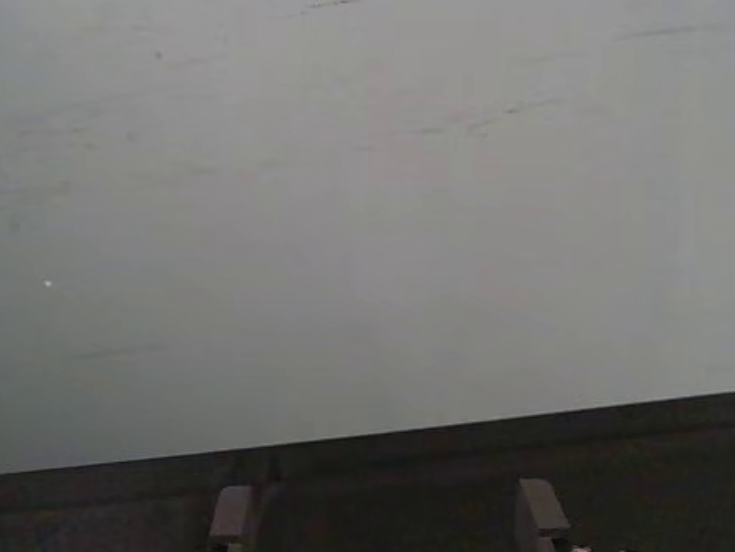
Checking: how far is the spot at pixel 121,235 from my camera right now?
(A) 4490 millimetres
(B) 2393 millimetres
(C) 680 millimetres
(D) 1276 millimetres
(C) 680 millimetres
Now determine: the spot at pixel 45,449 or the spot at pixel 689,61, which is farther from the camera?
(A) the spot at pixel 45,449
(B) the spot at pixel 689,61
(A) the spot at pixel 45,449
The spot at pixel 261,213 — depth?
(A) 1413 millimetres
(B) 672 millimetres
(B) 672 millimetres
